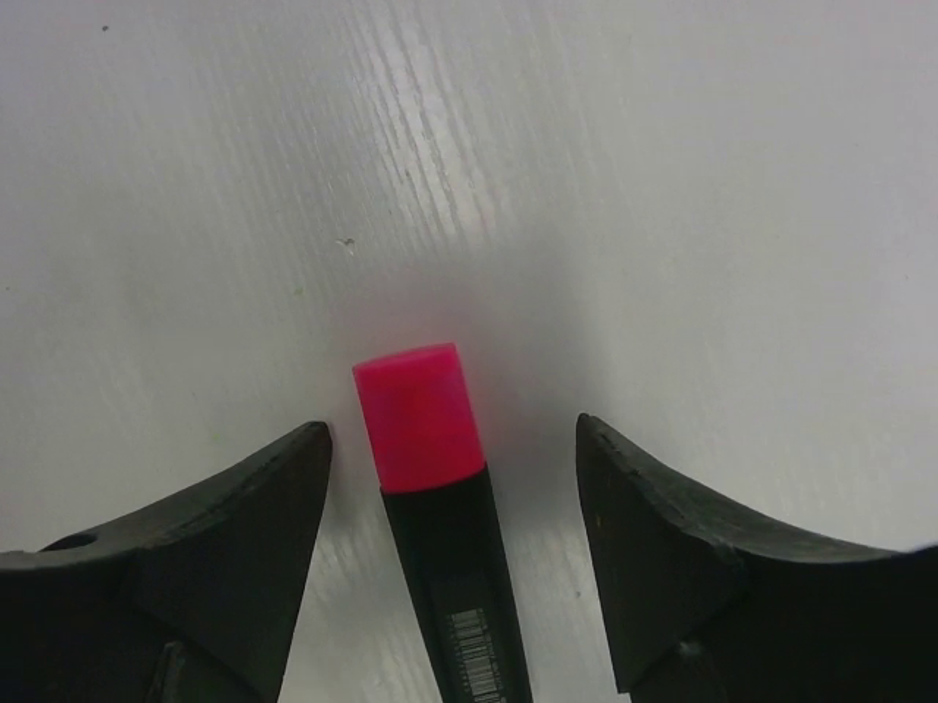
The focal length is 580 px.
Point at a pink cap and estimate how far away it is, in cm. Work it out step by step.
Location: (412, 391)
Edge pixels: (403, 353), (436, 487)
Span in pixels = √((436 − 403)² + (487 − 353)²) = 138 px
Real span ≈ 3.4 cm
Depth = focal length × real span ÷ span in pixels = 580 × 3.4 ÷ 138 = 14.3 cm
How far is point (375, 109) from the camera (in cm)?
14.5
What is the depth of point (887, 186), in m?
0.150
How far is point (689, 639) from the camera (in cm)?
7.2
